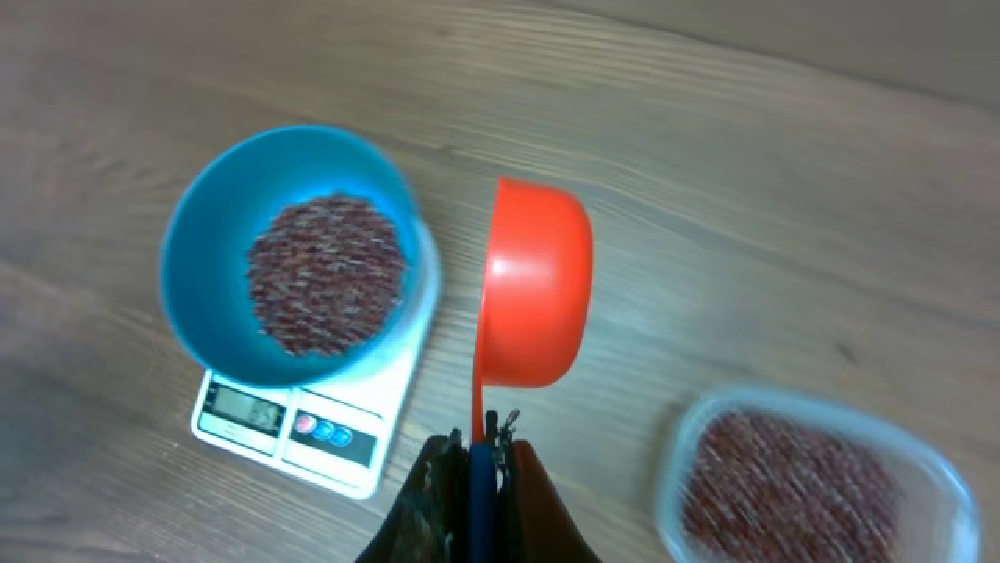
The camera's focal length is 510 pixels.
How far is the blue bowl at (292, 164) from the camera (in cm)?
32.3
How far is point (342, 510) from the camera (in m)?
0.374
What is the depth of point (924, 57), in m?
0.400
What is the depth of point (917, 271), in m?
0.367
